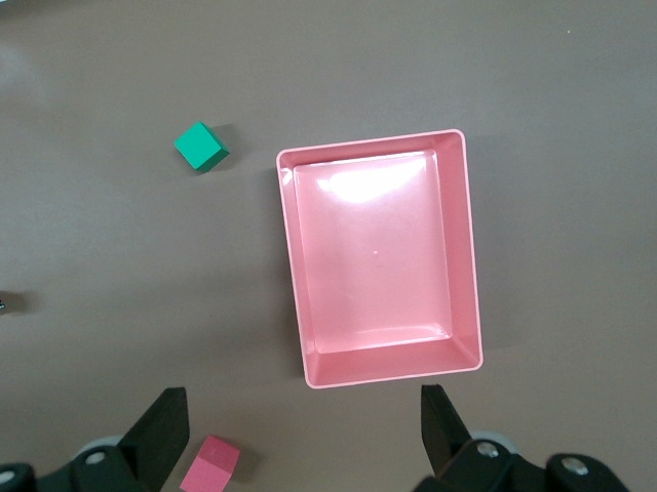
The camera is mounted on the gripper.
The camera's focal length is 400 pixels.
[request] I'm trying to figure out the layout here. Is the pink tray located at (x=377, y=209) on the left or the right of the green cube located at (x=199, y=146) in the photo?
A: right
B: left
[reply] A
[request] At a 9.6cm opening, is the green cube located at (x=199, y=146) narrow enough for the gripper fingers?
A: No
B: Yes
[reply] B
